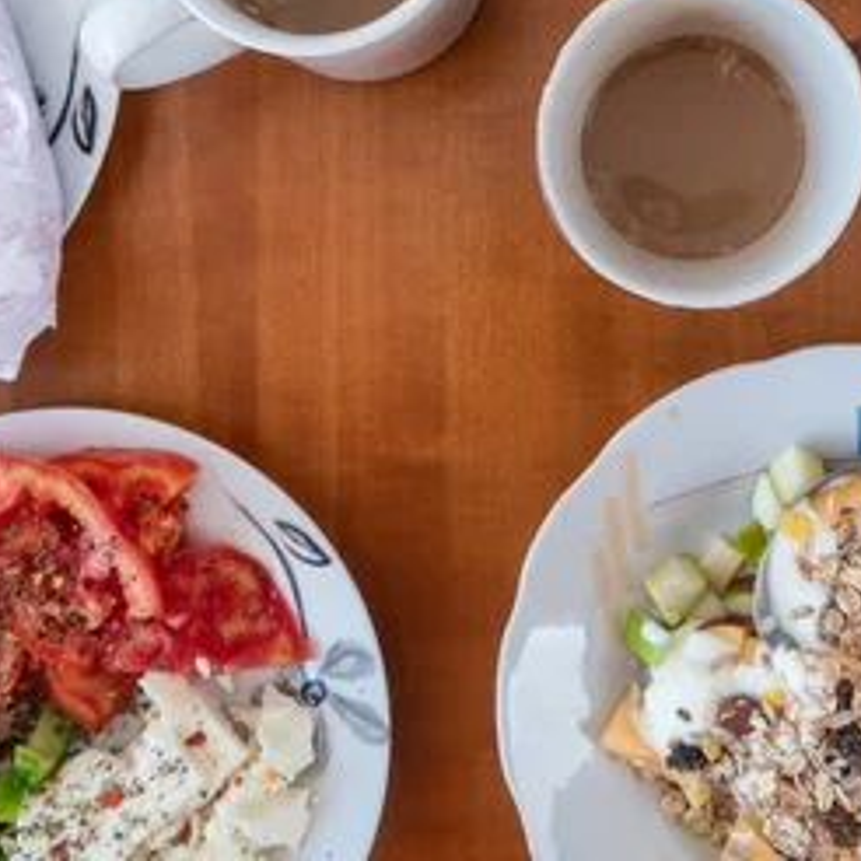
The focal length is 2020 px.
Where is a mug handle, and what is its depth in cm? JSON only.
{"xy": [148, 36], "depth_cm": 48.9}
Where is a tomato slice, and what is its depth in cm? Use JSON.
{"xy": [29, 533], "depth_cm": 55.8}
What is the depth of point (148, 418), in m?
0.563
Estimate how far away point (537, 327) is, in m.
0.571
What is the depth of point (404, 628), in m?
0.569
